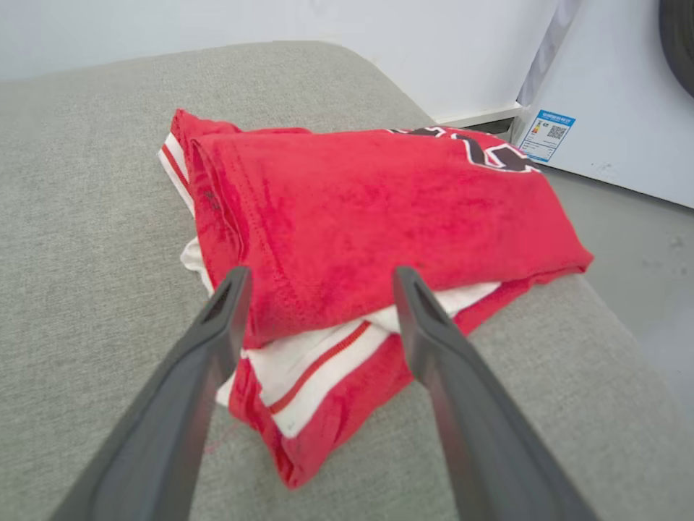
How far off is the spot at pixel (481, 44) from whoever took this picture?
~704 mm
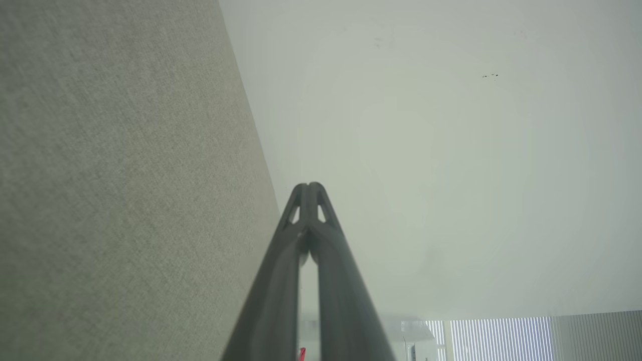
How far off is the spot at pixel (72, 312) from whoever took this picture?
~125 mm
